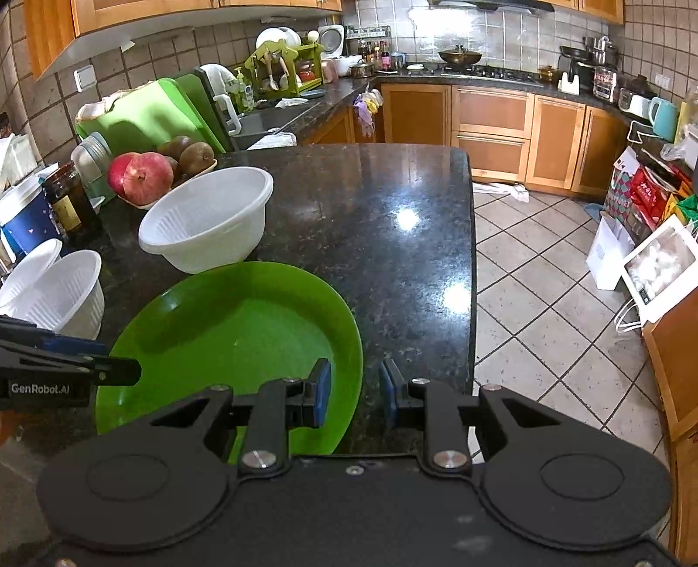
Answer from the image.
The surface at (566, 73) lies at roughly 1.61 m from the camera.
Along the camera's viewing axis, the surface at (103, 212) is 0.45 m out.
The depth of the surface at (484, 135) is 2.07 m.
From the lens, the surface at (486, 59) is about 2.09 m away.
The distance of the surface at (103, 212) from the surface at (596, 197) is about 2.96 m.
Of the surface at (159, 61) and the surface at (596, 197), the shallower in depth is the surface at (159, 61).
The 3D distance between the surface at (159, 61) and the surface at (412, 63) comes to 2.11 m.
